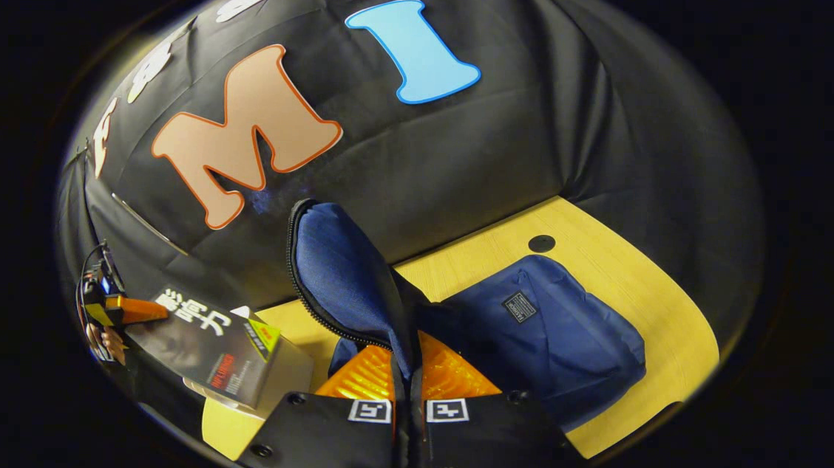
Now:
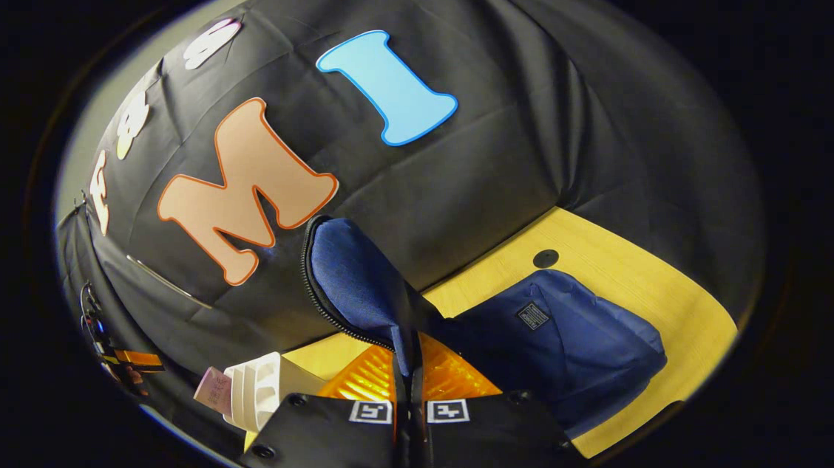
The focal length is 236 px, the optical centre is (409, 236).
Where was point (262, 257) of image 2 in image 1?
[248, 200]
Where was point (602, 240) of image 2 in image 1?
[601, 235]
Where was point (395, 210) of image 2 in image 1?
[396, 169]
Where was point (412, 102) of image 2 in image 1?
[435, 66]
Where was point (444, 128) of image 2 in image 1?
[462, 96]
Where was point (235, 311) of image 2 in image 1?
[212, 261]
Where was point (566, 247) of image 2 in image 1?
[564, 237]
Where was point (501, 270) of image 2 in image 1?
[494, 249]
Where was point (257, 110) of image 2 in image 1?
[275, 55]
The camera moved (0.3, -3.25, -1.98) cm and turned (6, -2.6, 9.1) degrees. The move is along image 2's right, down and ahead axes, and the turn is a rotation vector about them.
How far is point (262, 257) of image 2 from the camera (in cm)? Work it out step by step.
Same point in image 1: (248, 200)
Lens distortion: too large to triangulate
Depth by eye ≈ 39.7 cm
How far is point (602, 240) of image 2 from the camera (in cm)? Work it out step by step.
Same point in image 1: (601, 235)
Lens distortion: too large to triangulate
Depth by eye ≈ 32.5 cm
